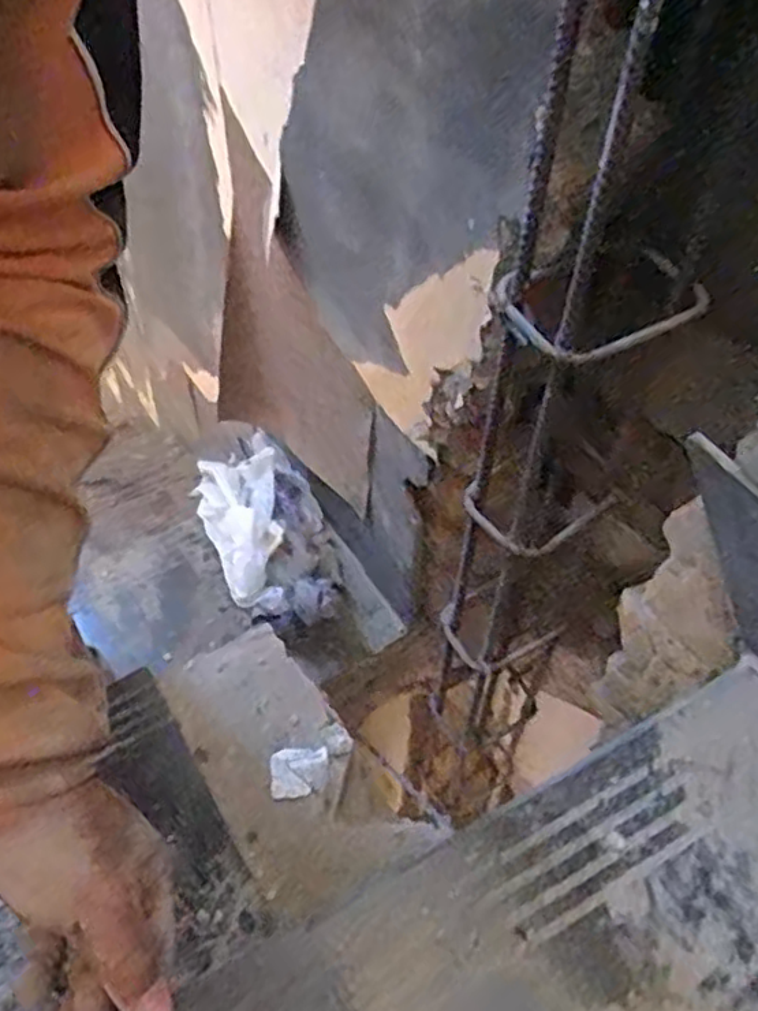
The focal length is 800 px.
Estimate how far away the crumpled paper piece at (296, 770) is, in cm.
62.8
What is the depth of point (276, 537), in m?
0.921
